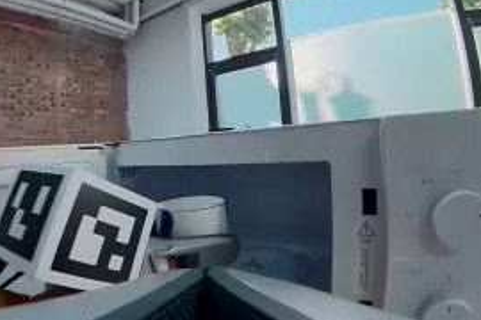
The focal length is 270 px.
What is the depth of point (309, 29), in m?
2.39
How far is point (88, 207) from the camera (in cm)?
14.6
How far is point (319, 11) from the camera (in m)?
2.32
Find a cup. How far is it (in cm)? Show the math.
Location: (193, 221)
Endpoints: (171, 218), (224, 214)
Size in the image = sqrt((224 - 171)**2 + (218 - 214)**2) = 53 px
Actual size ~ 5.2 cm
Depth = focal length * actual size / size in the image = 270 * 5.2 / 53 = 26.5 cm
